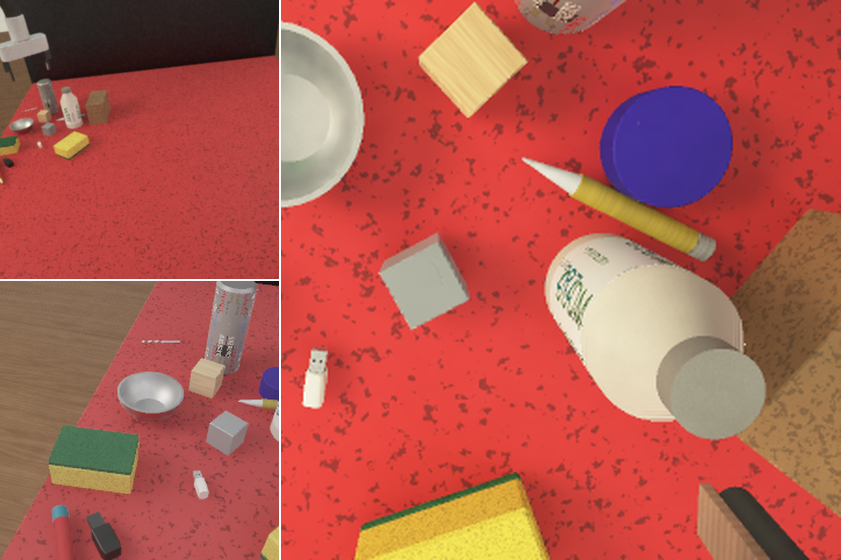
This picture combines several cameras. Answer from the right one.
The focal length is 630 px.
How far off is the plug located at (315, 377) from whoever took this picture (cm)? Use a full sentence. The estimated depth of the plug located at (315, 377) from the camera is 31.7 centimetres.
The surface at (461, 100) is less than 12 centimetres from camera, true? no
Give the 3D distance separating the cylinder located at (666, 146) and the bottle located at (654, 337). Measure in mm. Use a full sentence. The Euclidean distance from the cylinder located at (666, 146) to the bottle located at (654, 337) measures 121 millimetres.
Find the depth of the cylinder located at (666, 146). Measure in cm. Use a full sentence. The camera sees the cylinder located at (666, 146) at a depth of 31.2 centimetres.
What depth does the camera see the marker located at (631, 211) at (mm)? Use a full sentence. Looking through the camera, the marker located at (631, 211) is about 330 millimetres away.
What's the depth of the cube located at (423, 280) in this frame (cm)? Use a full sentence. The cube located at (423, 280) sits 29.7 centimetres from the camera.
